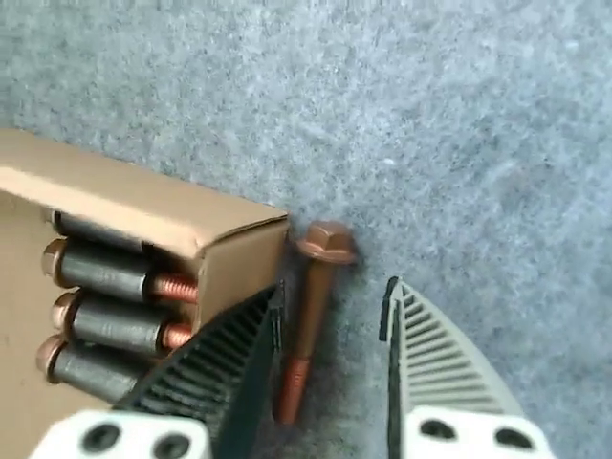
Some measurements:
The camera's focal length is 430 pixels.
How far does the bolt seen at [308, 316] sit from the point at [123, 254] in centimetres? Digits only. 7.1
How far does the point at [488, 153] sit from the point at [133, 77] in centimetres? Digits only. 12.9
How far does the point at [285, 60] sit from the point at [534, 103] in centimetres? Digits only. 8.1
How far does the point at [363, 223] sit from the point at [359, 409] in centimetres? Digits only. 6.9
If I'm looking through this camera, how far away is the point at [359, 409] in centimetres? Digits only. 15.9
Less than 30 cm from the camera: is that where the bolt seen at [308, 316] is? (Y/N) Y
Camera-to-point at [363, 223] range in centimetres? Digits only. 15.0
